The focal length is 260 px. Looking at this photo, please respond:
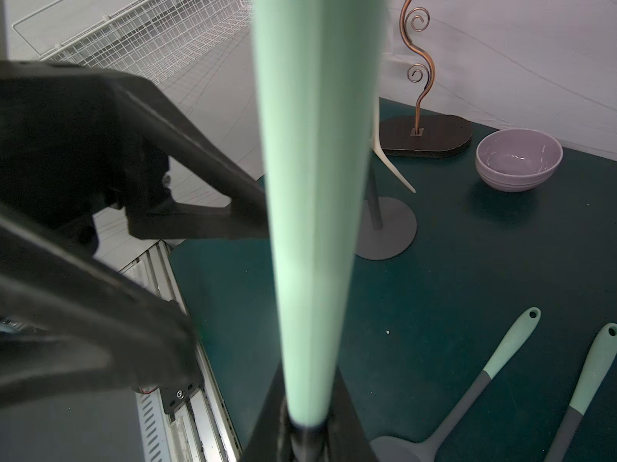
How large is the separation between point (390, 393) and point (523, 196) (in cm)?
39.3

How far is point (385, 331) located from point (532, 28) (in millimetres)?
528

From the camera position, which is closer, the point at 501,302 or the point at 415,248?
the point at 501,302

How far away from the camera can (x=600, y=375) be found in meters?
0.309

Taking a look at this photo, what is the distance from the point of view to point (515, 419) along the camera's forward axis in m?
0.312

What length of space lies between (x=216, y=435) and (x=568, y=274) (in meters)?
0.560

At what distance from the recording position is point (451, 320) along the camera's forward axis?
15.40 inches

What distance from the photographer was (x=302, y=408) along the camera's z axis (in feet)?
0.215

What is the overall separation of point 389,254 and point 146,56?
57.9 centimetres

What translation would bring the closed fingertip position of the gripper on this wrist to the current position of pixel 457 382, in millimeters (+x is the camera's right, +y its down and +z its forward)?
(195, 137, 251)

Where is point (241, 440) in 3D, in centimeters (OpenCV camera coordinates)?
(-9.8, 28.5, 38.4)

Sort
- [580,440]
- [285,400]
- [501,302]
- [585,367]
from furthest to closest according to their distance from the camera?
[501,302] → [585,367] → [580,440] → [285,400]

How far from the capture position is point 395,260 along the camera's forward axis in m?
0.470

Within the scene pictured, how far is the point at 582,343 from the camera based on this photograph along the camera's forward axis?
1.095 ft

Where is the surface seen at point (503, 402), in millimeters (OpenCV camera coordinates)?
(237, 194, 324)

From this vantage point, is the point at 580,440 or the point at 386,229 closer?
the point at 580,440

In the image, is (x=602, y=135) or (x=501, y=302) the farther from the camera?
(x=602, y=135)

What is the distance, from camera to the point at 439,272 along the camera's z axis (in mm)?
436

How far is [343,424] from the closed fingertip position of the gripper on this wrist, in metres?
0.029

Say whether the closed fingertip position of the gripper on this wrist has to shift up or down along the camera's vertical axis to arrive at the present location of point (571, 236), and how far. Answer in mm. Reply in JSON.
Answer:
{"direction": "up", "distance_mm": 40}

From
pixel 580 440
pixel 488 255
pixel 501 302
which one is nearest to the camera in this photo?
pixel 580 440

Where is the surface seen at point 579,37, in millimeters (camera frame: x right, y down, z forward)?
(417, -279, 399)

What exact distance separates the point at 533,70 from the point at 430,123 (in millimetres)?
198

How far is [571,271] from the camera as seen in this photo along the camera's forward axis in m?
0.381

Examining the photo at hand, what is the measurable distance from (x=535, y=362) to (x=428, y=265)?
172mm

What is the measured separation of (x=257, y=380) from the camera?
42.4cm

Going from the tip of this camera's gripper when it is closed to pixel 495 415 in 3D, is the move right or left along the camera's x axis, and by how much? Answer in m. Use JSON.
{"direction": "right", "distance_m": 0.224}
